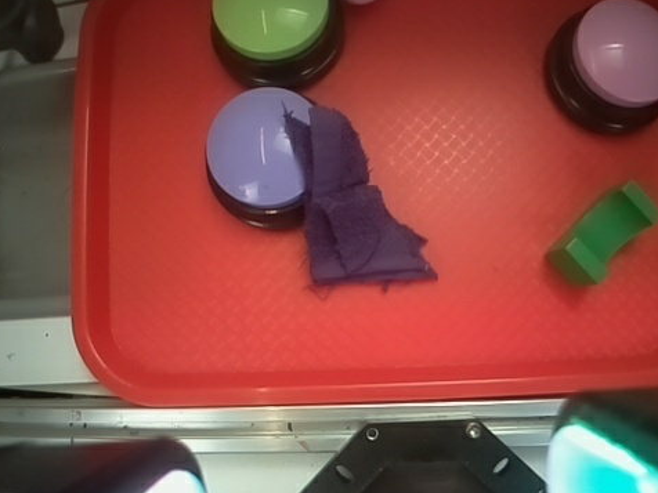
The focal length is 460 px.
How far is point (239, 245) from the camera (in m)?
0.287
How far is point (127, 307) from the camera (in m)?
0.285
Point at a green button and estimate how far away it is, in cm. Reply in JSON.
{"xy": [273, 15], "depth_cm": 25.9}
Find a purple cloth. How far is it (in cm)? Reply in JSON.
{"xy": [353, 213], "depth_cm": 25.9}
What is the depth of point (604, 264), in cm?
27.8
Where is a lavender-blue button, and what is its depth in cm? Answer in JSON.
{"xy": [259, 151], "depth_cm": 25.3}
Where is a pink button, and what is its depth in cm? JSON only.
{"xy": [621, 58], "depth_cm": 26.0}
